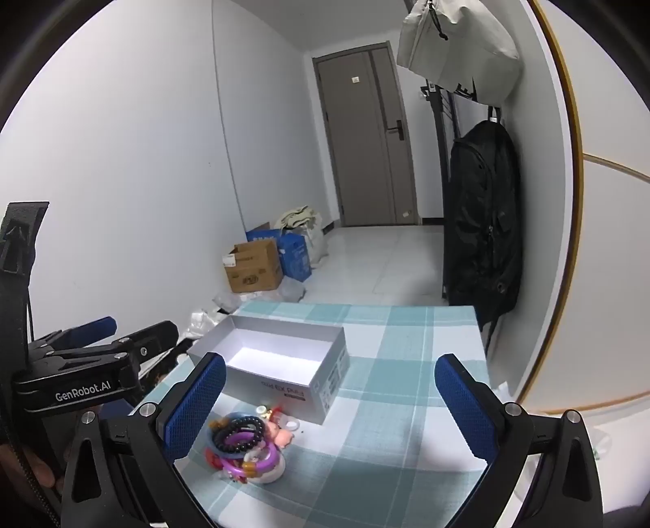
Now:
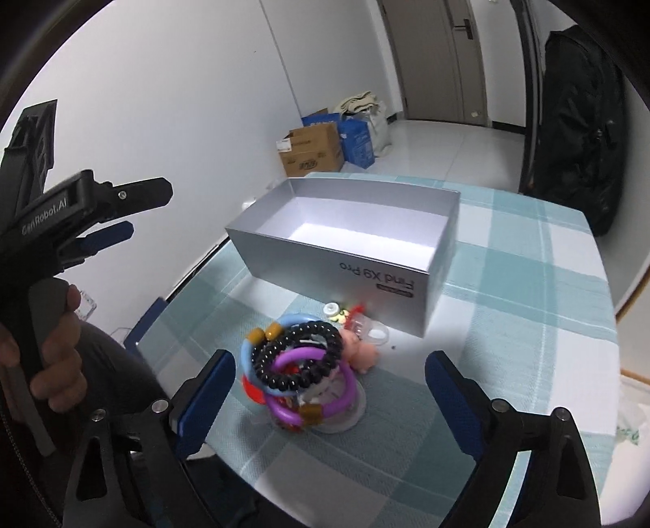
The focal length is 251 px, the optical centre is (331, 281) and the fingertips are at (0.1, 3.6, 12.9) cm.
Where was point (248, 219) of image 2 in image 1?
[202, 345]
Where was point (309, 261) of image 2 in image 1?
[243, 380]
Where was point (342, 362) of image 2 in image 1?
[267, 440]
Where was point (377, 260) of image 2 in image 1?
[280, 380]
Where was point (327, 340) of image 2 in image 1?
[256, 427]
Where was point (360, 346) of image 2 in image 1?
[279, 431]
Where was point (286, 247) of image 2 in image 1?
[229, 371]
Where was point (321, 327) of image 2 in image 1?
[253, 419]
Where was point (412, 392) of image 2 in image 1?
[316, 457]
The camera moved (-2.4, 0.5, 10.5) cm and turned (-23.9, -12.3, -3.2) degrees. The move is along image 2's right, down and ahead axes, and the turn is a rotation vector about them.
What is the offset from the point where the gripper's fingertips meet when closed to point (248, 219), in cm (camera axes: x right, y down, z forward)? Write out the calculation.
Same point in image 1: (202, 345)
Lens distortion: too large to triangulate
Estimated depth ≈ 23.2 cm
Right of the camera ≈ -8.1 cm
Down from the camera ≈ -6.1 cm
From the fingertips = (right, down, depth) - fingertips = (-8.1, -6.1, 23.2) - (0.1, 3.6, 12.9) = (-8.2, -9.7, 10.3) cm
Would the fingertips close on that exact spot? no
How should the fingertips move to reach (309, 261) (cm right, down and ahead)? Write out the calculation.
Same point in image 1: (243, 380)
Lens distortion: too large to triangulate
Estimated depth ≈ 17.4 cm
Right of the camera = (x - centre x) * depth / focal length = (309 - 331) * 17.4 / 251 = -1.5 cm
Down from the camera = (y - centre y) * depth / focal length = (261 - 281) * 17.4 / 251 = -1.4 cm
From the fingertips = (right, down, depth) - fingertips = (-1.5, -1.4, 17.4) - (0.1, 3.6, 12.9) = (-1.6, -5.0, 4.5) cm
Would the fingertips close on that exact spot? no
